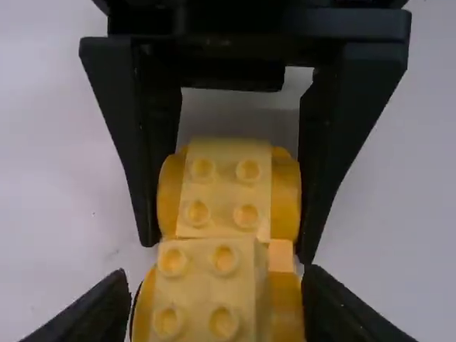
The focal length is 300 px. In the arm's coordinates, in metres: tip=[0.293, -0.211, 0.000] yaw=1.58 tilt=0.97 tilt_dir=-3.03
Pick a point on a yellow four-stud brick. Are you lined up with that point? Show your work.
Yellow four-stud brick: pixel (206, 280)
Spot straight below the gripper: (216, 284)
Offset right in the picture ≈ -0.002 m
Offset up in the picture ≈ -0.001 m
Picture right, in the arm's axes = (cos(yaw), sin(yaw)) = (cos(1.58), sin(1.58)) = (-0.009, 1.000)
Picture up, in the arm's axes = (-sin(yaw), cos(yaw)) = (-1.000, -0.009)
Move = offset right * picture right + offset up * picture up = -0.002 * (-0.009, 1.000) + (-0.001) * (-1.000, -0.009) = (0.001, -0.002) m
New position = tip + move = (0.293, -0.211) + (0.001, -0.002) = (0.294, -0.213) m
Distance to move = sqrt(0.001^2 + (-0.002)^2) = 0.002 m
Lined up (within 0.02 m)? 0.002 < 0.02, so yes
